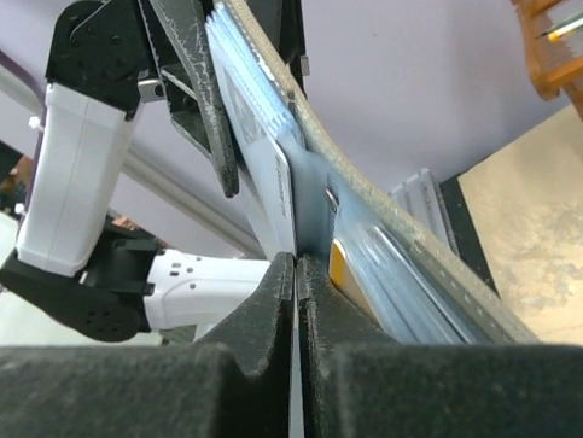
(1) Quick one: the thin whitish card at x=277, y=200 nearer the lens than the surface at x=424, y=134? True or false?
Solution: true
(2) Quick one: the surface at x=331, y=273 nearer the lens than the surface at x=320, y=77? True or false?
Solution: true
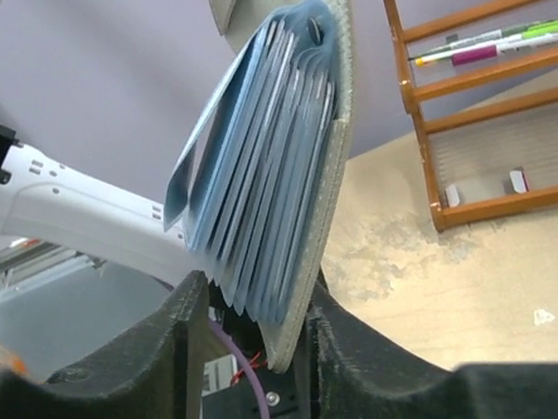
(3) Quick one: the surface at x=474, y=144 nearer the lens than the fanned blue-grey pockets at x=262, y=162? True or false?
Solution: false
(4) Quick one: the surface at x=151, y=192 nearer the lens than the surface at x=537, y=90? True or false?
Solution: false
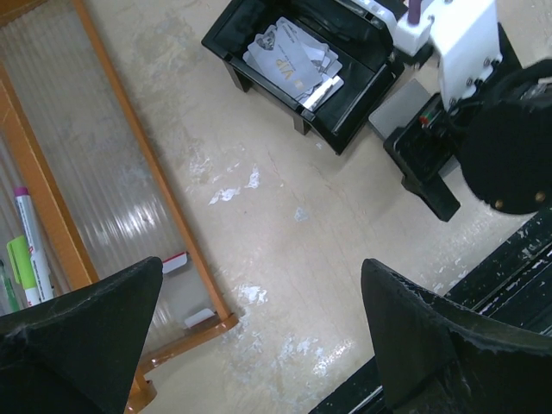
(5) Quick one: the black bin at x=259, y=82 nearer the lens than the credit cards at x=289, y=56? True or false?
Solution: true
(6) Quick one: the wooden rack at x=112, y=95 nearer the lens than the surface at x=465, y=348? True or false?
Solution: false
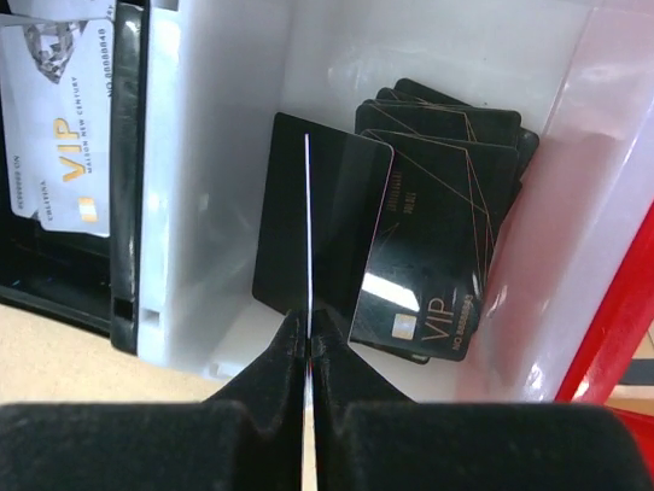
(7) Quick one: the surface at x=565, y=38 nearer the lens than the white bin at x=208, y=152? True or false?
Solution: false
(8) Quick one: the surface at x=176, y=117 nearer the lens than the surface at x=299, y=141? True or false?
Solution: true
